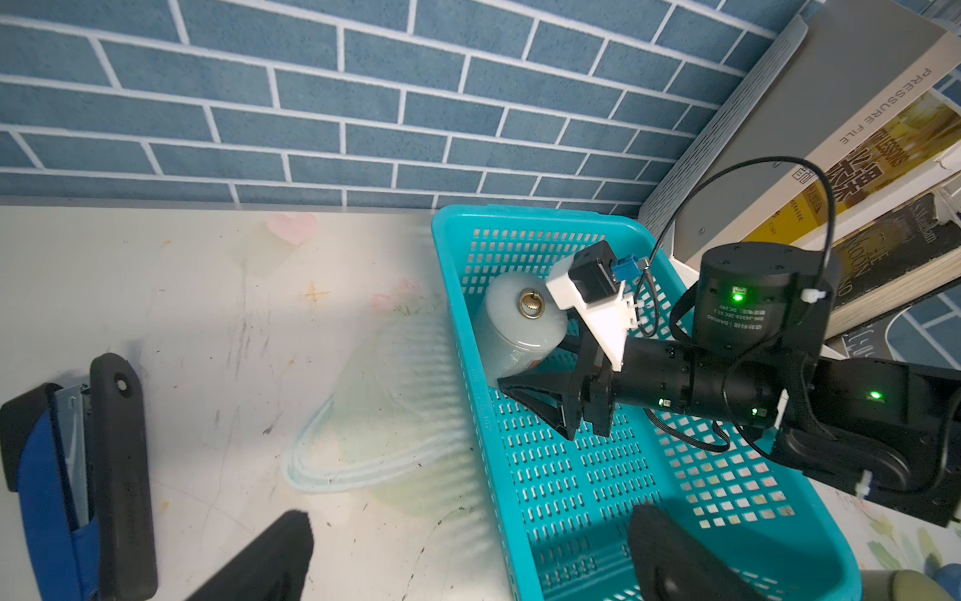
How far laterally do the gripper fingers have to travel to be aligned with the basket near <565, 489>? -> It comes to 3.5 inches right.
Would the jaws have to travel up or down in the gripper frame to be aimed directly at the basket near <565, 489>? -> Move down.
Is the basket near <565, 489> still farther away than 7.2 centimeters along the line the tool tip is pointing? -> Yes.
